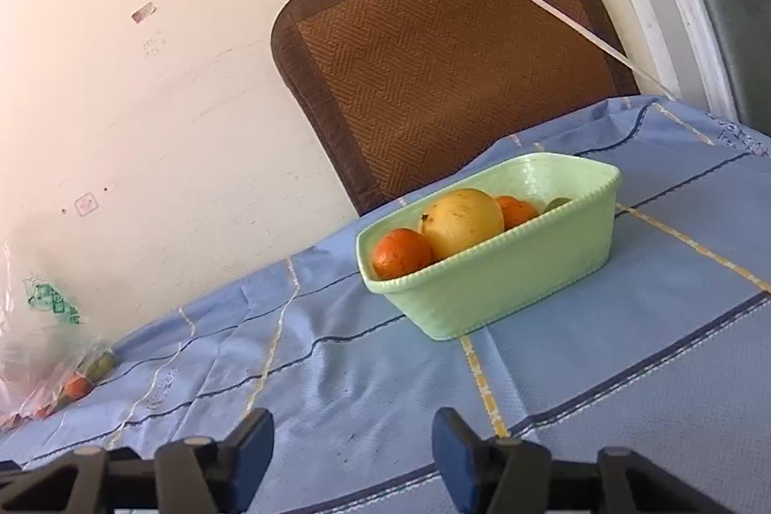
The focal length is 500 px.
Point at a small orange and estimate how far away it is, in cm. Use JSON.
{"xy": [400, 253], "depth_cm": 31.9}
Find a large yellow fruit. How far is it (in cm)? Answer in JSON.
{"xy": [460, 220], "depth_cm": 32.0}
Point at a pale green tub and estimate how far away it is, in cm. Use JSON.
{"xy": [516, 268], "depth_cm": 27.3}
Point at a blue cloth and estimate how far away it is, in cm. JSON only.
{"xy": [669, 356], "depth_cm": 19.6}
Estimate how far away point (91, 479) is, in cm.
7.5
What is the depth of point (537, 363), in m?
0.242
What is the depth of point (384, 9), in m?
0.479
